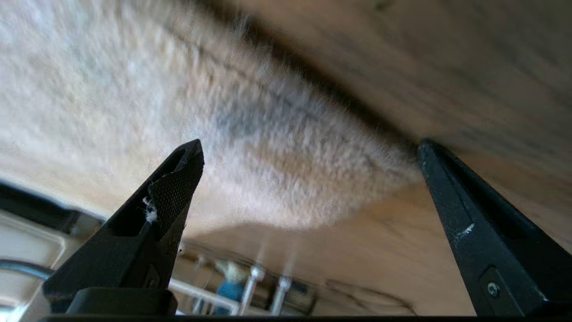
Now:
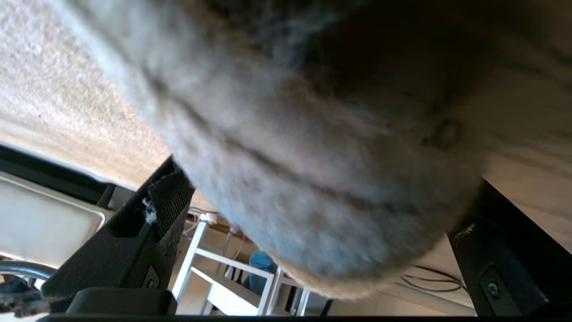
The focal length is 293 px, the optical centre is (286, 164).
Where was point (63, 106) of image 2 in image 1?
[39, 134]
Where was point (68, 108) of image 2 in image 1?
[43, 136]
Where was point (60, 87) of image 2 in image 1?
[38, 121]
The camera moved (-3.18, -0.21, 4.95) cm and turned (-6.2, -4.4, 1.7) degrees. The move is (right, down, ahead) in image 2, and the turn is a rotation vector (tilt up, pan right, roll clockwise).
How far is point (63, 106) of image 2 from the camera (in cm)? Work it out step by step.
Match in image 1: (39, 134)
Lens distortion: small
Without the rotation = (39, 134) rotated by (6.2, 4.4, -1.7) degrees = (71, 111)
Shift in x = 71 - 63 = 8 px, too small to triangulate
Estimated depth: about 25.0 cm
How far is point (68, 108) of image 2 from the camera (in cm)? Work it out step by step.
Match in image 1: (43, 136)
Lens distortion: small
Without the rotation = (43, 136) rotated by (6.2, 4.4, -1.7) degrees = (75, 113)
Shift in x = 75 - 68 = 7 px, too small to triangulate
Estimated depth: about 25.1 cm
